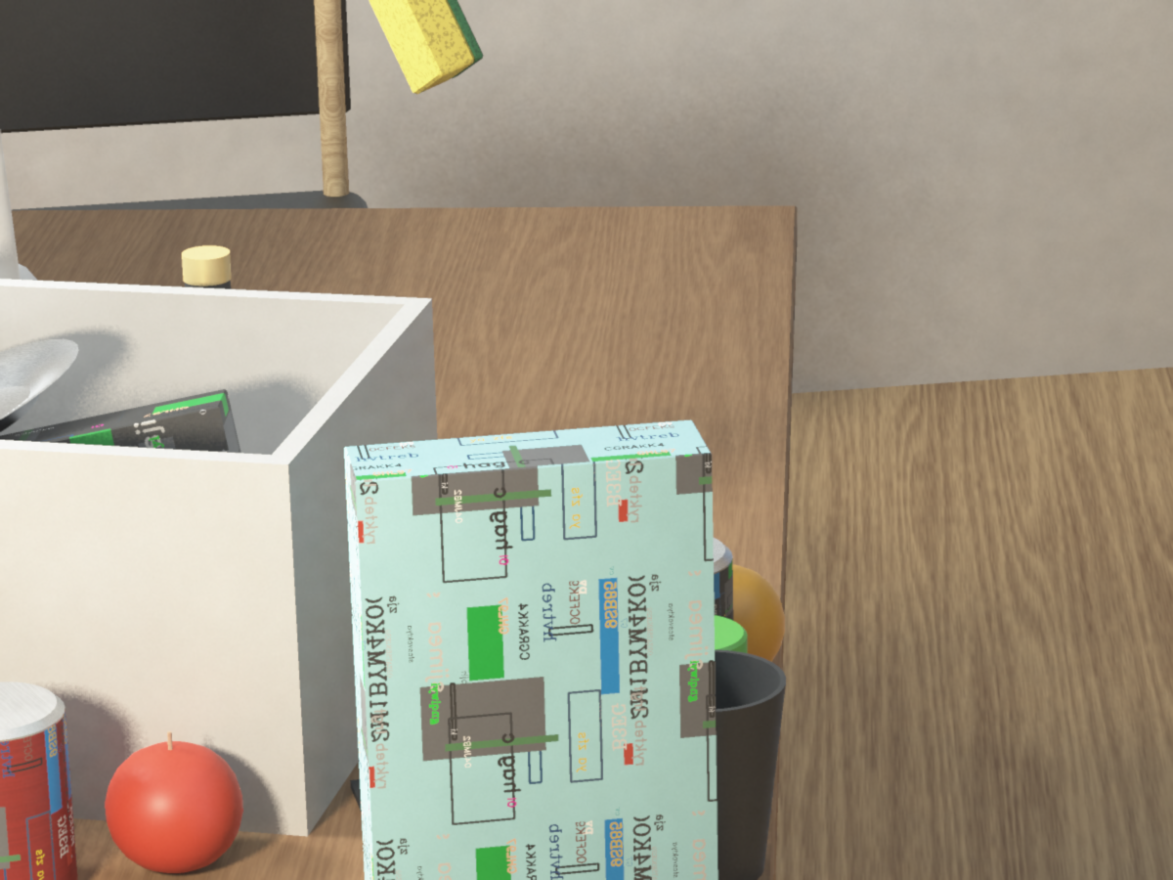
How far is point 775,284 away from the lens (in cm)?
313.5

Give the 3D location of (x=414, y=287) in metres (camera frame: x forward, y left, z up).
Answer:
(3.148, 0.138, 0.122)

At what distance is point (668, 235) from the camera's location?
10.733 ft

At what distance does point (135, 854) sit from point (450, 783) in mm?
223

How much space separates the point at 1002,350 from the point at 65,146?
1216 millimetres

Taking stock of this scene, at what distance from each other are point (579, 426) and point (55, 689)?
2.340 feet

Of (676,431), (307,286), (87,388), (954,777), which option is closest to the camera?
(676,431)

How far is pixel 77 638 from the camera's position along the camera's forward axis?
2.17m

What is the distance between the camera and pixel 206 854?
6.953 feet

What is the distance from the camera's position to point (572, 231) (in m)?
3.29

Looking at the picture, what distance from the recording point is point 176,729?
2178mm

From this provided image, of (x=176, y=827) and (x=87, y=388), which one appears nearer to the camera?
(x=176, y=827)

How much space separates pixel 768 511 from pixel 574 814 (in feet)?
2.20

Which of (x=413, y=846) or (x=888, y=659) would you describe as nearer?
(x=413, y=846)

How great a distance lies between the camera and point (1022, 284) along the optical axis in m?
4.98

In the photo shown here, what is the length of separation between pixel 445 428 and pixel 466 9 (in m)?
2.00

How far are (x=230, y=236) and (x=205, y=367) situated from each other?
0.89m

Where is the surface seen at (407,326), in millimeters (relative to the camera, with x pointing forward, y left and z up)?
(2333, 107, 68)

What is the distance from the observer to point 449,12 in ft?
8.26

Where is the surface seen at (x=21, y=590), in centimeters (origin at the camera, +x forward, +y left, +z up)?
(217.1, 31.3, -8.3)

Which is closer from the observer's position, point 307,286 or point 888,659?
point 307,286

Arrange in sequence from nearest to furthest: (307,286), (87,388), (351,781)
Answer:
(351,781)
(87,388)
(307,286)

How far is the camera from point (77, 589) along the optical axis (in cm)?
216.2
